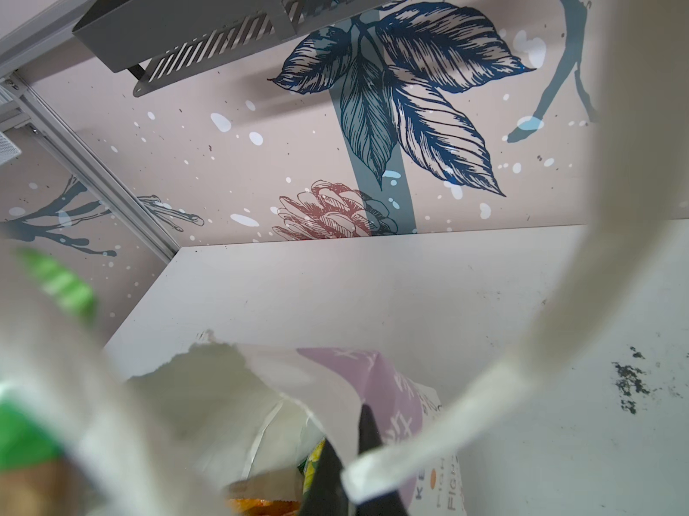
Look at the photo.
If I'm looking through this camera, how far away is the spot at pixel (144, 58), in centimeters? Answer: 26.2 centimeters.
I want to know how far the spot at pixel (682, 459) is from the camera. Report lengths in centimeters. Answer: 23.8 centimeters.
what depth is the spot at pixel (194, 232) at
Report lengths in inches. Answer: 28.2 inches.
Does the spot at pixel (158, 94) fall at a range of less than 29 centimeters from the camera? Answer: Nope.
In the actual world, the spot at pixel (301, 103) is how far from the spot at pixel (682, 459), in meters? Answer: 0.545 meters.
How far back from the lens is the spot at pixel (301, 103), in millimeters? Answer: 427 millimeters.
